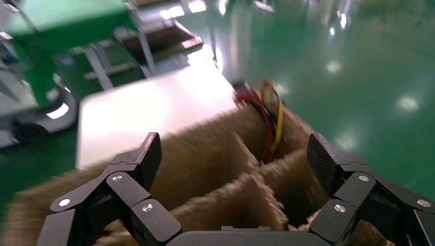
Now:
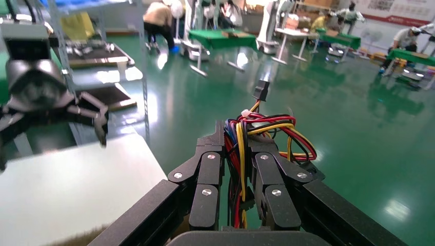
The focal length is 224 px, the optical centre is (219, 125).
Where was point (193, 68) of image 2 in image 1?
[258, 5]
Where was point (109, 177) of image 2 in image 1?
[182, 104]
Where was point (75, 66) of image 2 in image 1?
[141, 1]
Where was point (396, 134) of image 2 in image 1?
out of view
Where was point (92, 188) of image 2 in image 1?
[167, 115]
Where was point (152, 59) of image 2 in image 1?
[213, 2]
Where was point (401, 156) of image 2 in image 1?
out of view
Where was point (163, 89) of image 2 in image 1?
[227, 32]
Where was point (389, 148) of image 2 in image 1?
out of view
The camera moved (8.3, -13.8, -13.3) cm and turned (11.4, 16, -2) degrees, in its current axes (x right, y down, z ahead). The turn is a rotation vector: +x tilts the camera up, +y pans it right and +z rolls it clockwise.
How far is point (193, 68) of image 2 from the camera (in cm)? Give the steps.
Match in image 1: (258, 5)
Lens distortion: small
Without the rotation = (258, 5) rotated by (-11.4, -16, 2) degrees = (197, 59)
Disparity in y = 59 − 68 = -9 px, too small to triangulate
Estimated depth ≈ 429.7 cm
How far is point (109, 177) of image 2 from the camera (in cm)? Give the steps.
Match in image 1: (182, 104)
Lens distortion: small
Without the rotation = (182, 104) rotated by (-11.4, -16, 2) degrees = (113, 147)
Disparity in y = 147 − 177 = -30 px
Pixels from centre = 147 − 125 = 22 px
Depth = (focal length × move down − pixels from centre × move ahead) ÷ disparity = (224 × (-13.8) − 22 × (-13.3)) ÷ (-30) = (-3091.2 − (-292.6)) ÷ (-30) = -2798.6 ÷ (-30) = 93.3 cm
